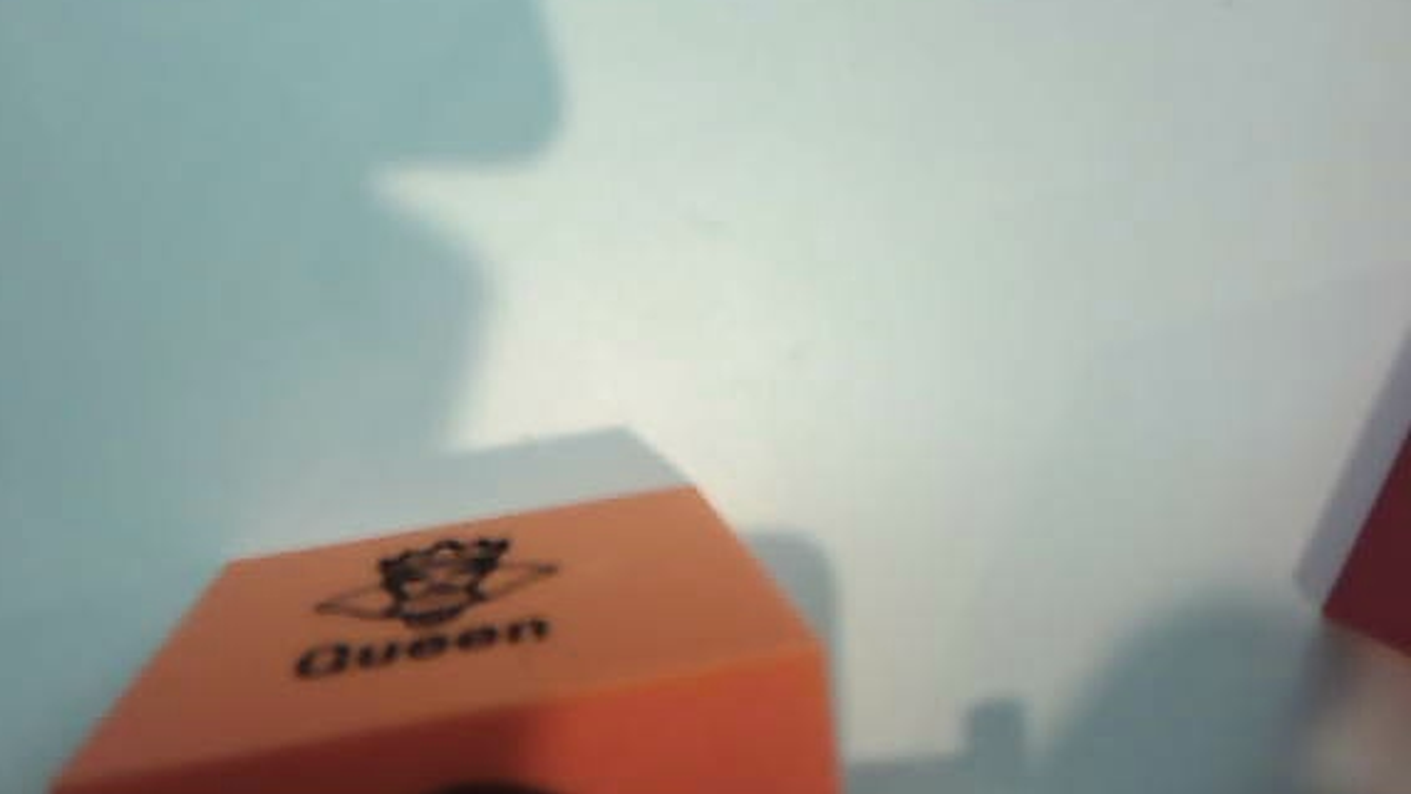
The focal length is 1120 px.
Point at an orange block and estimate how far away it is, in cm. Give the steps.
Location: (499, 765)
Endpoints: (78, 751), (834, 751)
Size in pixels = 834 − 78 = 756 px
True size ≈ 4.8 cm
Distance from the camera = focal length × true size ÷ size in pixels = 1120 × 4.8 ÷ 756 = 7.1 cm
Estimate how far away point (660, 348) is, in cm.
12.1
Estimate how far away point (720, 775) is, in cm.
7.3
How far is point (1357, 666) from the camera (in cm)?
14.0
